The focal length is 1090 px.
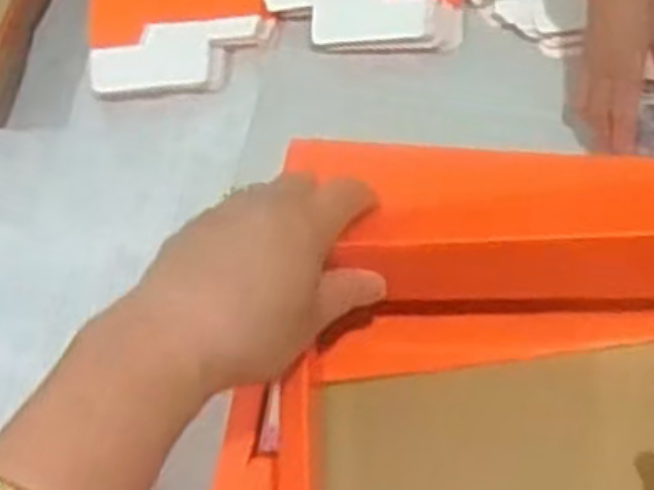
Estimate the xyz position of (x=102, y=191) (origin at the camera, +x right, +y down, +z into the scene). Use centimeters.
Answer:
(-17.7, -4.2, 87.5)

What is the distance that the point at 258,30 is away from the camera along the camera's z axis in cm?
90.6

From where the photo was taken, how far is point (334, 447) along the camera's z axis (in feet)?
1.698

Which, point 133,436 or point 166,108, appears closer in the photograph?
point 133,436

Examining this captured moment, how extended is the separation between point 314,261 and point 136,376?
9.4 centimetres

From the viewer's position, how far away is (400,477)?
51.0 cm

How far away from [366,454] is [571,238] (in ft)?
0.489

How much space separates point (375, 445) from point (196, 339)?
14.3cm

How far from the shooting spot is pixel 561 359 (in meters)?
0.526

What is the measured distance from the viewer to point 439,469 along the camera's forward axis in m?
0.509

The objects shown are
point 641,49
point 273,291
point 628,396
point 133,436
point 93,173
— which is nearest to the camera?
point 133,436

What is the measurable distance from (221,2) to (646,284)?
1.659 ft

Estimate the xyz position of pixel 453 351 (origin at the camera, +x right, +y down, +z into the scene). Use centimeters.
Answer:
(6.4, 5.3, 54.3)

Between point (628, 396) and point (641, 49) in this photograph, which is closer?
point (628, 396)

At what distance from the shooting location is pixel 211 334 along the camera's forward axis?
411 millimetres

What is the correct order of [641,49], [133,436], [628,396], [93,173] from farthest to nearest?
[93,173]
[641,49]
[628,396]
[133,436]

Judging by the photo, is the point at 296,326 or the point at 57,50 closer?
the point at 296,326

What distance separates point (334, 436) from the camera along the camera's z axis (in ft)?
1.706

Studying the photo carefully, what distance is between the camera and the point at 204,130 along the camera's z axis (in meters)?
0.890

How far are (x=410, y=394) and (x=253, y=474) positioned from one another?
0.083 metres

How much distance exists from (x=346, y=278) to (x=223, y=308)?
0.274ft

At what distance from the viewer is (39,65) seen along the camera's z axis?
92.8cm

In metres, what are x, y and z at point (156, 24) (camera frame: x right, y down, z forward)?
(-0.142, -0.185, 0.915)
